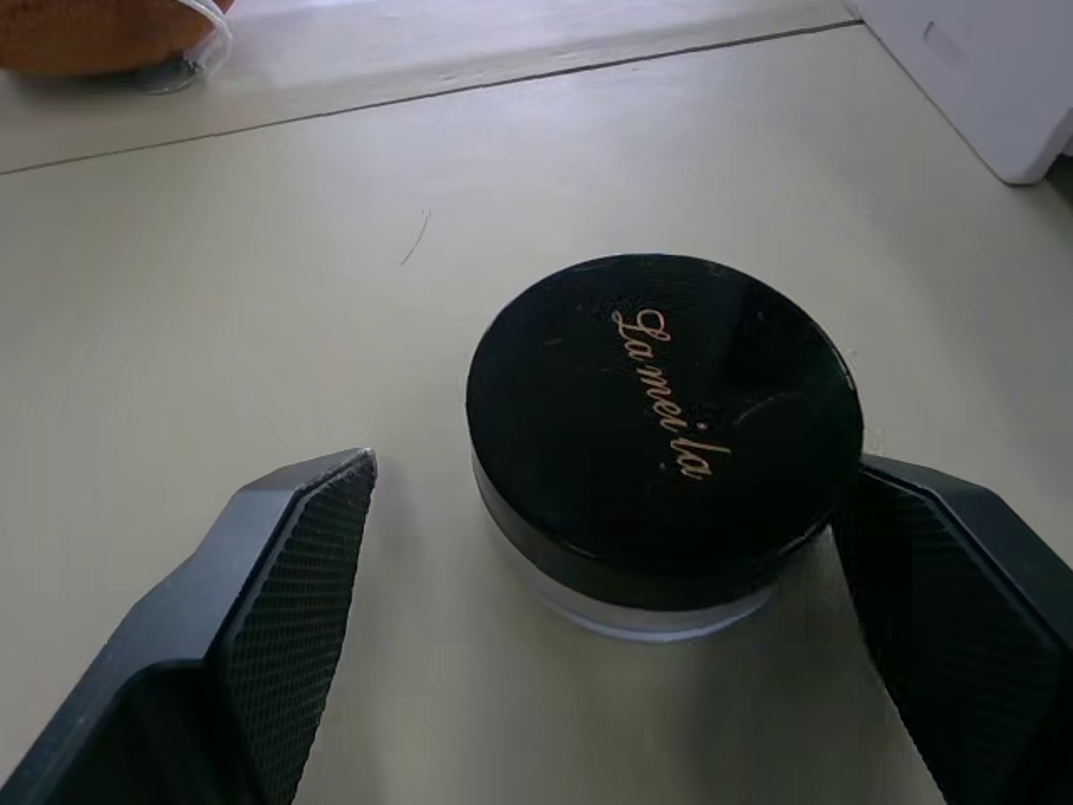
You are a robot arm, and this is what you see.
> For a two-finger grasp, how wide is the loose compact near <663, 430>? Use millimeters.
approximately 48 mm
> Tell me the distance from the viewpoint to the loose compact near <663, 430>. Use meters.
approximately 0.079 m
